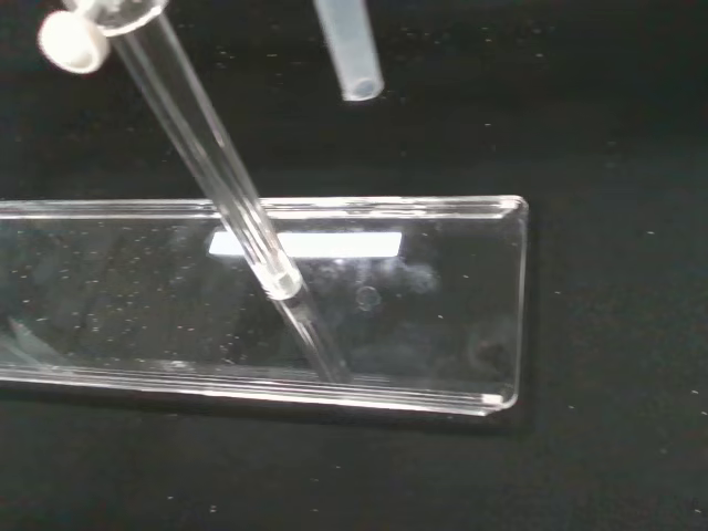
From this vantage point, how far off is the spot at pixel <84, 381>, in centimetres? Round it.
29 centimetres
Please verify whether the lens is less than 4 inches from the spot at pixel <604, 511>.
no
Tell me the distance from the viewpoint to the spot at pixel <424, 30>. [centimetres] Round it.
37 centimetres
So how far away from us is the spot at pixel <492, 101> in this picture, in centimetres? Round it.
33 centimetres
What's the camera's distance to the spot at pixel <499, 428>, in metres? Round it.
0.24 metres
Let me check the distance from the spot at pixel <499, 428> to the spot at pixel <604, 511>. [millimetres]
42 millimetres
